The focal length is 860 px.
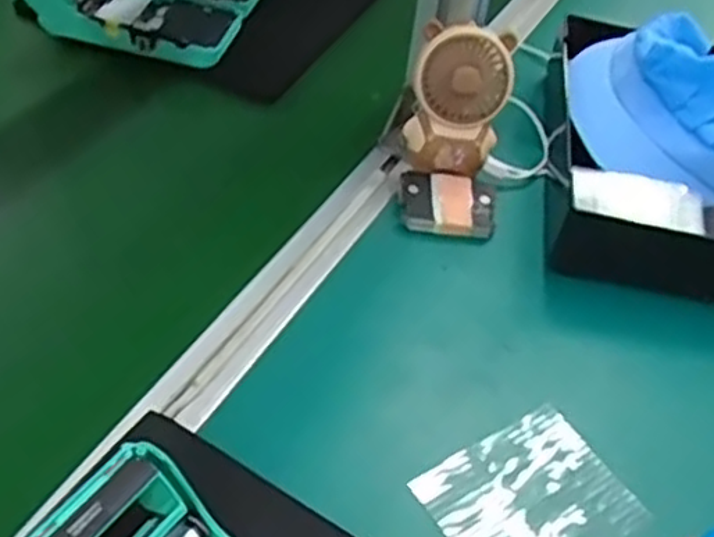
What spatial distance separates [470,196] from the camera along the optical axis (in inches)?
23.90

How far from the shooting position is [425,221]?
0.593m

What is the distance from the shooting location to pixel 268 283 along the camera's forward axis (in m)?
0.552

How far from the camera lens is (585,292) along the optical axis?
1.899 feet

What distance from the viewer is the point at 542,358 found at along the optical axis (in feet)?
1.784

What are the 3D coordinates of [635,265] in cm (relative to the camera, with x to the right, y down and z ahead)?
(18.4, -0.2, 56.5)

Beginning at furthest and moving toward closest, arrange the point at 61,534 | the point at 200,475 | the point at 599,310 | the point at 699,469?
1. the point at 599,310
2. the point at 699,469
3. the point at 200,475
4. the point at 61,534

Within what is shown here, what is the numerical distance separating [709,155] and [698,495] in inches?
9.84

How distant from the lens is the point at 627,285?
0.577 metres

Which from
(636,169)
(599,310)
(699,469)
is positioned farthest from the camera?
(636,169)

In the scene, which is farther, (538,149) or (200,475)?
(538,149)

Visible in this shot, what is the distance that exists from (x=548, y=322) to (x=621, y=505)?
138 millimetres

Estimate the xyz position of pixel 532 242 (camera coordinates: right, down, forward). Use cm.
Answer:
(12.3, -1.8, 59.7)

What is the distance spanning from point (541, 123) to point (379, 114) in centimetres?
13.0

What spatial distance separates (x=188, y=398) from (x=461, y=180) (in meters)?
0.249

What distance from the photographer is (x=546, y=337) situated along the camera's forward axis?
0.557m

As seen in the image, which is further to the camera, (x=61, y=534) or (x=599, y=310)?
(x=599, y=310)

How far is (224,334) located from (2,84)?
345mm

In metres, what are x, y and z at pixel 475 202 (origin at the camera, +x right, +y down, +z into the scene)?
(0.085, -0.047, 0.611)

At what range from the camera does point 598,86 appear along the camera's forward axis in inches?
25.71

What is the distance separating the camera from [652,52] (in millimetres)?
623

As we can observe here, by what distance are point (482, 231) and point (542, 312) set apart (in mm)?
71

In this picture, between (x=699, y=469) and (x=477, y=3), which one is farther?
(x=477, y=3)
